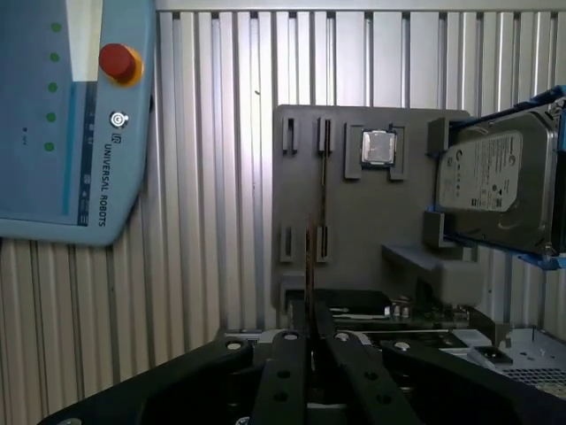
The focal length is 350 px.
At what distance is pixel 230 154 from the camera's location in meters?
0.367

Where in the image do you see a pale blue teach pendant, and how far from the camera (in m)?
[71,116], 0.330 m

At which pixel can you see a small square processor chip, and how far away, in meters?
(378, 147), 0.352 meters

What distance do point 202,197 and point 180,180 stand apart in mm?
29

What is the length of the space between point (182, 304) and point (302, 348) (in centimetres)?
29.3

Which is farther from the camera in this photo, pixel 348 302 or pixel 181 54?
pixel 181 54

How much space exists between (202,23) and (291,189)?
0.633 ft

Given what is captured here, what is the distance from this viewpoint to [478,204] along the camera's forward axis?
0.293 meters

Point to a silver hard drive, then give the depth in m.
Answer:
(495, 186), 0.272 m

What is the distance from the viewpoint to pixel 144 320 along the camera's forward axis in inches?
14.81

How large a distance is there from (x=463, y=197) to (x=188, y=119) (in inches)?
10.98

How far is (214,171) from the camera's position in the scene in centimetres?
36.8

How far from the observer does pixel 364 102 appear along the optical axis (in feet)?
1.204

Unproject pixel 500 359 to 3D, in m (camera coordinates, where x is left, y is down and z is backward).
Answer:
(-0.214, 0.141, -0.340)

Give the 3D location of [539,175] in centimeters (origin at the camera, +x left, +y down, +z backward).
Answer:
(-17.0, -2.7, -23.0)

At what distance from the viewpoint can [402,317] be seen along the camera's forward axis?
307 mm

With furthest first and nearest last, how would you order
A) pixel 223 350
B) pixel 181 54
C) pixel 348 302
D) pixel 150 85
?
pixel 181 54 > pixel 150 85 > pixel 348 302 > pixel 223 350

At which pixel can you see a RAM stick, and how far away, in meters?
[325, 186], 0.361 meters

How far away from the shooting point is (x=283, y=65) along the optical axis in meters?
0.362

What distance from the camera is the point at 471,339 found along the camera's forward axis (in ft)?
1.229

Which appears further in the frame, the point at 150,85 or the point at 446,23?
the point at 446,23

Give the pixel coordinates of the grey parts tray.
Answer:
(354,239)

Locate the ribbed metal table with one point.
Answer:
[221,178]
